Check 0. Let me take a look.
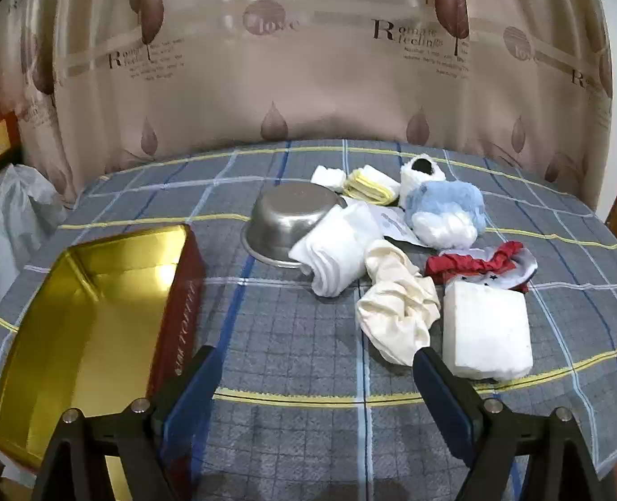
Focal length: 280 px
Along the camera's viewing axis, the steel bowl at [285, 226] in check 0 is 264 millimeters out.
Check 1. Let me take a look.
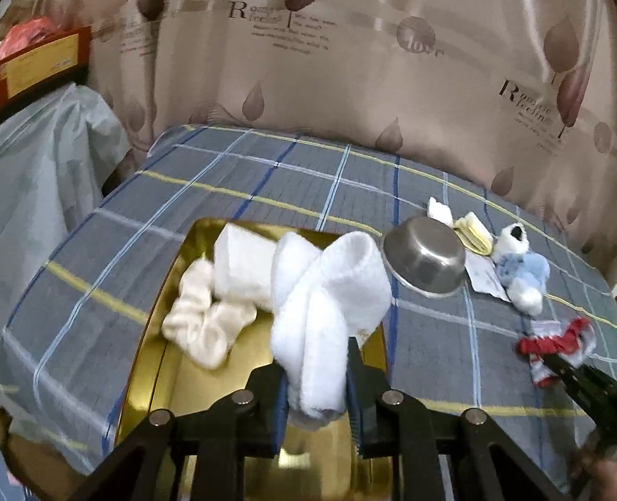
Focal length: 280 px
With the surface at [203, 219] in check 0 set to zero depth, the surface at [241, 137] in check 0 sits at 163 millimeters.
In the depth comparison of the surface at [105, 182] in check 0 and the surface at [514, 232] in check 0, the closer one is the surface at [514, 232] in check 0.
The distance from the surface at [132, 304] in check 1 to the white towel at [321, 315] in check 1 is 221 millimeters.
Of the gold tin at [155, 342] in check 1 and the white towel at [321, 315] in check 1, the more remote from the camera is the gold tin.
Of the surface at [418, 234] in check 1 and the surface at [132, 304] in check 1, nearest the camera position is the surface at [132, 304] in check 1.
